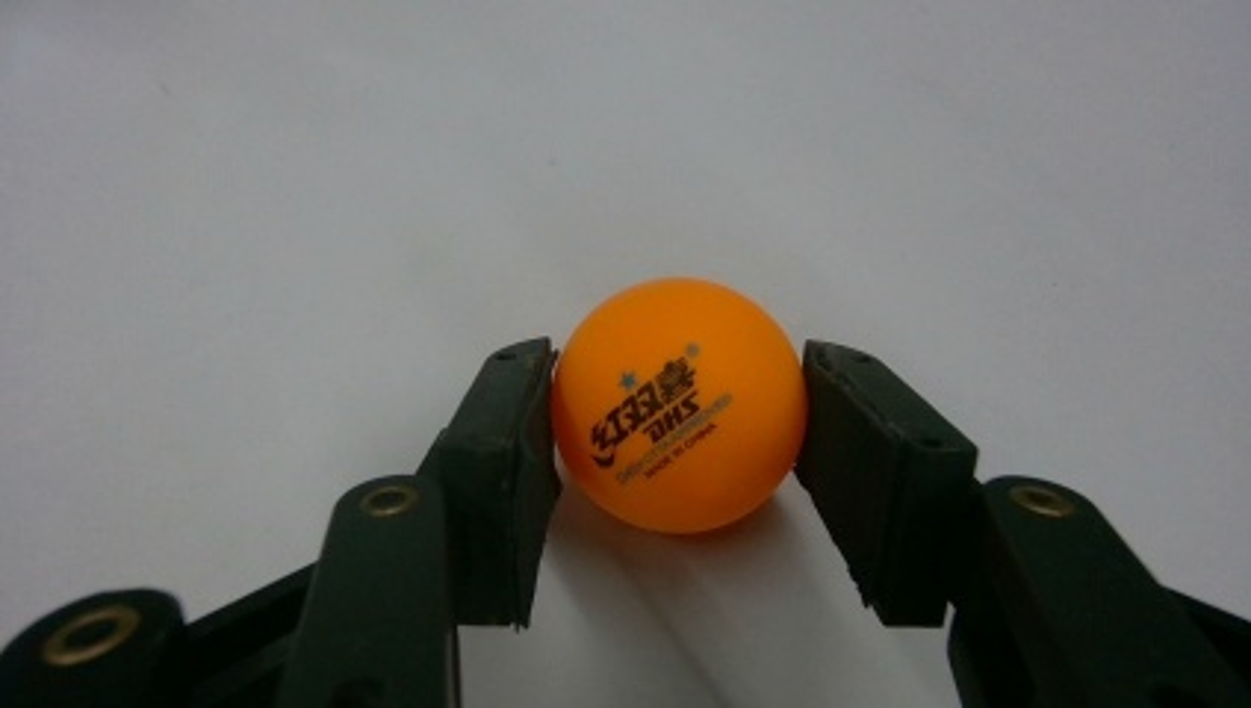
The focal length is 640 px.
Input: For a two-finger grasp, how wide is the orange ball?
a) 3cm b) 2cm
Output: a
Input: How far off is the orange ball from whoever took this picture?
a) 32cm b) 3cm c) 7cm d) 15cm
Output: c
